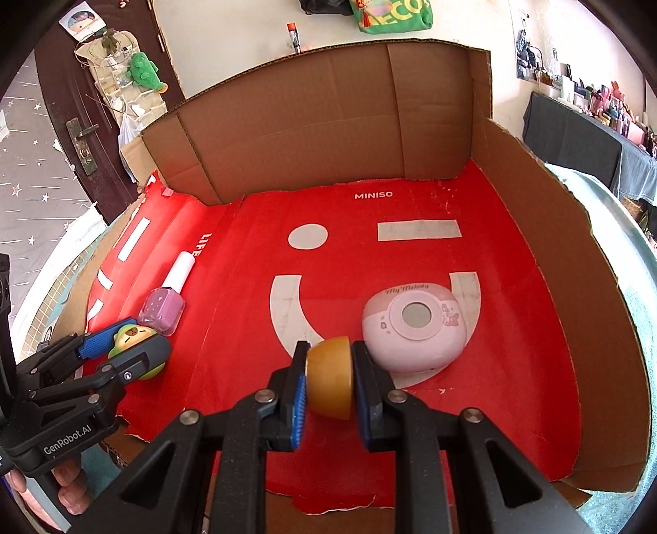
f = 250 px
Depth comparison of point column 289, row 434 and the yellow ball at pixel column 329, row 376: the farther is the yellow ball at pixel column 329, row 376.
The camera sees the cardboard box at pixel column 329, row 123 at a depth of 18.9 centimeters.
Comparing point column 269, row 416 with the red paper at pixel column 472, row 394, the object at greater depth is the red paper at pixel column 472, row 394.
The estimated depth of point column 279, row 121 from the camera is 19.1 centimeters.
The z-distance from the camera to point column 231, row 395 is 12.6 centimeters.
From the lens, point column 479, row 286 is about 13.8 centimeters away.
